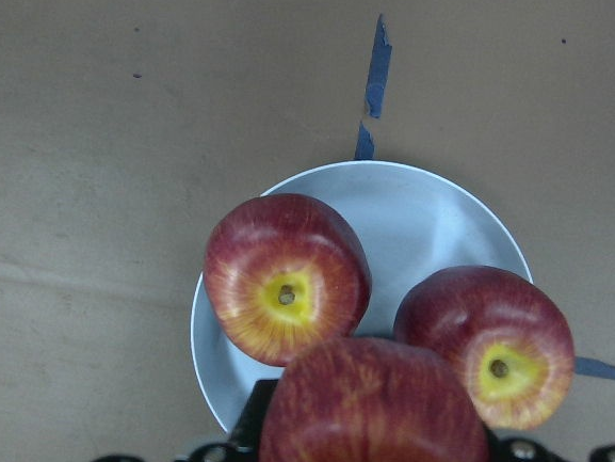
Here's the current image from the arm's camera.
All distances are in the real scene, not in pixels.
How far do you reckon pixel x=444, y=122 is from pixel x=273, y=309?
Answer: about 0.139 m
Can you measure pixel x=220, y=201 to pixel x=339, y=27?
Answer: about 0.112 m
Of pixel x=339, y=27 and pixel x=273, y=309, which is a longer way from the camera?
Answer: pixel x=339, y=27
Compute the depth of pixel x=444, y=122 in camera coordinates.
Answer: about 0.264 m
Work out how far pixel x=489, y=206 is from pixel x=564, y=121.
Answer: about 0.060 m
